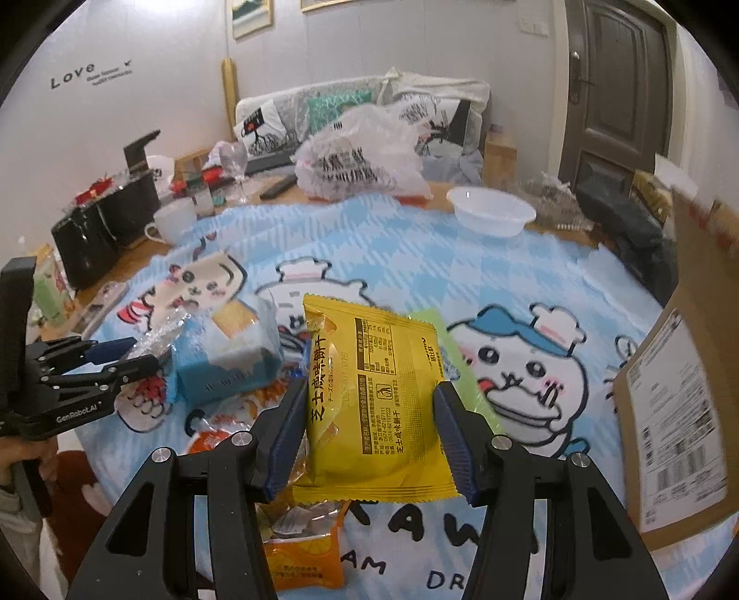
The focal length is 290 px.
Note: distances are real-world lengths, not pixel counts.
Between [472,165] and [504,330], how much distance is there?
1.125m

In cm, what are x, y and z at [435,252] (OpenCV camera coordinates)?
(8.3, -7.7, 34.1)

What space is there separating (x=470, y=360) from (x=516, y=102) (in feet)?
5.623

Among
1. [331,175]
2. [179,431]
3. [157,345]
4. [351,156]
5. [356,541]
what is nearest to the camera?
[356,541]

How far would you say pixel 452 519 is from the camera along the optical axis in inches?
5.03

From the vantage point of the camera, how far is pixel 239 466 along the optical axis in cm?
6.2

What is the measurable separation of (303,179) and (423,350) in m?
0.455

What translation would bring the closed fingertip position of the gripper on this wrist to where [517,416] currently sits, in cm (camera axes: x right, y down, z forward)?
(10.5, 3.6, 4.6)

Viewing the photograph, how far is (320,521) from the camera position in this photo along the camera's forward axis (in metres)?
0.121

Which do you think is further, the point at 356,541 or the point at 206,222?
the point at 206,222

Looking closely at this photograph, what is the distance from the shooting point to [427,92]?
1174mm

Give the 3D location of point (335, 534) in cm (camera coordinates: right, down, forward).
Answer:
(-1.7, 11.1, 11.2)

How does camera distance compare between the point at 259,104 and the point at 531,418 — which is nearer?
the point at 531,418

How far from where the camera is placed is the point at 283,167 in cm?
130.7

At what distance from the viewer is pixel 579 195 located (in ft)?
1.131

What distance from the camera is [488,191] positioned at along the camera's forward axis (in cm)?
42.1

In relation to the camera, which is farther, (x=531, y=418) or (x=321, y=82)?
(x=321, y=82)

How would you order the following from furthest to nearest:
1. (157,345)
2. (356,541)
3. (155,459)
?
(157,345) > (356,541) > (155,459)

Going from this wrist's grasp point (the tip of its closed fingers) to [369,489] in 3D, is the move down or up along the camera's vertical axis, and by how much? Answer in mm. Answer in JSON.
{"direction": "down", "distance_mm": 28}

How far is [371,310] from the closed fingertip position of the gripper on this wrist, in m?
0.040

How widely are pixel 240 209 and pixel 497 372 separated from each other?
0.533 meters

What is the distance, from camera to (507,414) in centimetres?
17.7

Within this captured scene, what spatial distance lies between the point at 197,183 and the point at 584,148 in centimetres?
210.1

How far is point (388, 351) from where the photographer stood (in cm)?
12.4

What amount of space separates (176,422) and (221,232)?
0.301m

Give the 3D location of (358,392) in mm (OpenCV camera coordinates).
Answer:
(-4, 30, 107)

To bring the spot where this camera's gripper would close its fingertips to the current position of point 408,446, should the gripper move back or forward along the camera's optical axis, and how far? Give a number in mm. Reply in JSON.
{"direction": "back", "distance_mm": 31}
